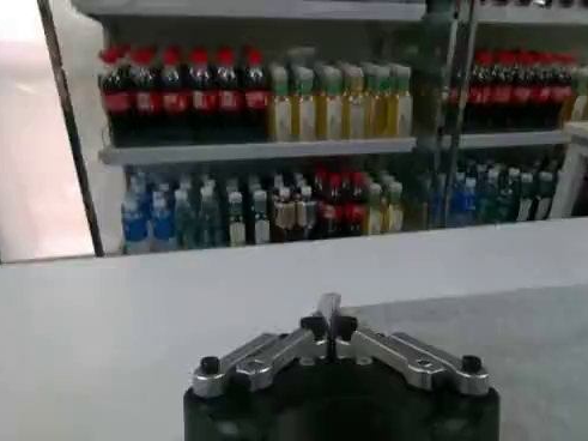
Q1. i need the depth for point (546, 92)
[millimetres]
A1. 1227 mm

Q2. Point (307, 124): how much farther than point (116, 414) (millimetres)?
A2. 904 mm

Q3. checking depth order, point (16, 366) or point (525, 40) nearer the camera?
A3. point (16, 366)

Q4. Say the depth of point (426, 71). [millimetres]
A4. 1109 mm

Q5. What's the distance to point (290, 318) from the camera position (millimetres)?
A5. 299 mm

